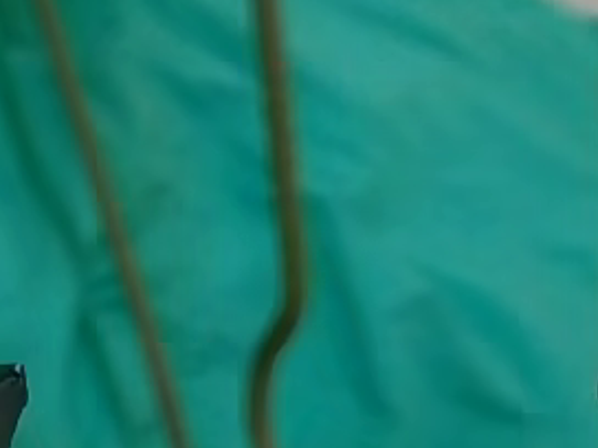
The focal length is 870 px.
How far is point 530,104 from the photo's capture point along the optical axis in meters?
0.41

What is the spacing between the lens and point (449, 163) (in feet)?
1.16

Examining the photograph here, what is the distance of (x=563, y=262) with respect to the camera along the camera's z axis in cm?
36.1

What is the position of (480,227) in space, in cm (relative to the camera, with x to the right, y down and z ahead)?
(6.9, 0.2, 33.9)

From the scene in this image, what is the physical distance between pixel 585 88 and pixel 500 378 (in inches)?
8.12

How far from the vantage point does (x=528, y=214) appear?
1.197 ft

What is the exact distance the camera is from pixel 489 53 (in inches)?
16.26

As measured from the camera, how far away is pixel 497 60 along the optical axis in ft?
1.35

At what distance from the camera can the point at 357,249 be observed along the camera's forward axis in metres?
0.29

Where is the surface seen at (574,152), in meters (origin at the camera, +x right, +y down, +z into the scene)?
(0.125, -0.032, 0.412)

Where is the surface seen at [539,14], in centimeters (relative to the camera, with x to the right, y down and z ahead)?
(12.0, -10.4, 45.7)

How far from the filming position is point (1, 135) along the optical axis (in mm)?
241

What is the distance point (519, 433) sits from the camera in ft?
0.94
